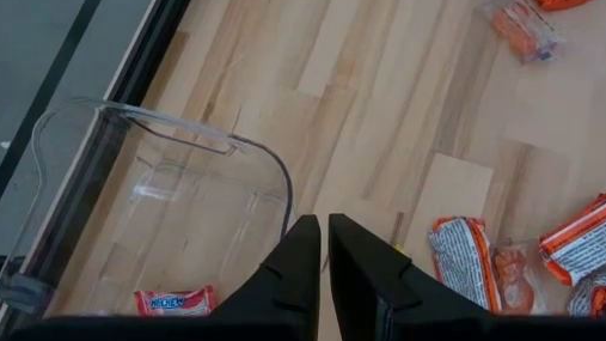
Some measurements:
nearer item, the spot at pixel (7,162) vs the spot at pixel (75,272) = the spot at pixel (75,272)
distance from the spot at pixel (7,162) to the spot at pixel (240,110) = 57.9 inches
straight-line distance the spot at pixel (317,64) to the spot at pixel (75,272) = 10.5 inches
